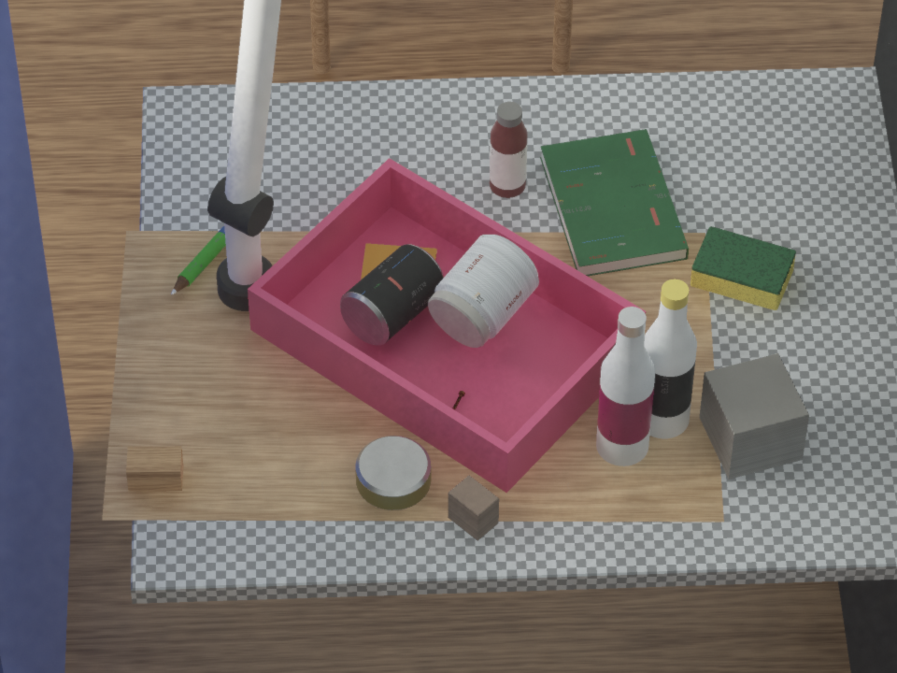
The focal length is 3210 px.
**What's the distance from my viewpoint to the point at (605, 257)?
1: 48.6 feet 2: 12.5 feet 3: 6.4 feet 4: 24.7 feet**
2

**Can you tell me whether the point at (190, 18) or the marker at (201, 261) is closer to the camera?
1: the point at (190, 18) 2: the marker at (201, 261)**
2

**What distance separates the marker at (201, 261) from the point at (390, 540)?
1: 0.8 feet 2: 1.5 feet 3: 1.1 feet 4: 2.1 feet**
2

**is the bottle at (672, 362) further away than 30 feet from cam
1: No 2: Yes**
1

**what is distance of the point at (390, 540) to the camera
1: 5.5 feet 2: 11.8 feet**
2

